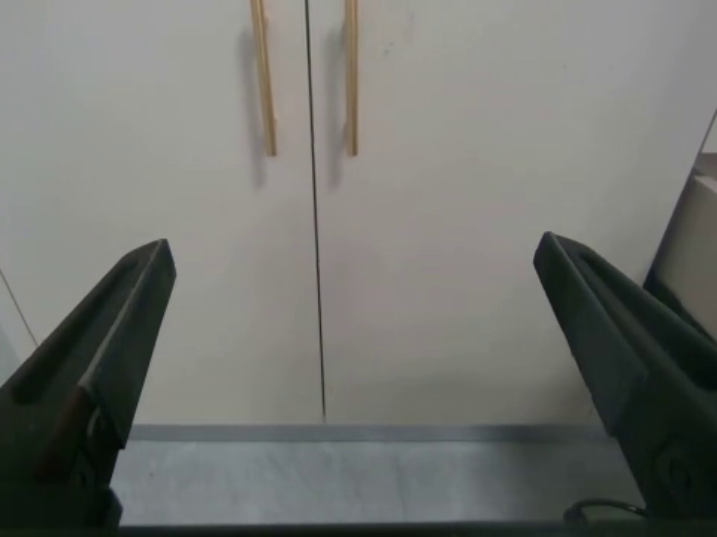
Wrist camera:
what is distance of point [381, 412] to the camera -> 0.760 metres
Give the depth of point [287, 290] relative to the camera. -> 0.624 metres
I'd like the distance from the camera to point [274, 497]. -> 0.782 metres
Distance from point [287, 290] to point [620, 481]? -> 0.651 metres
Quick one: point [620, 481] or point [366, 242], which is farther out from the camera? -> point [620, 481]
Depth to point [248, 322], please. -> 0.650 metres
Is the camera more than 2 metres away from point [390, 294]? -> no
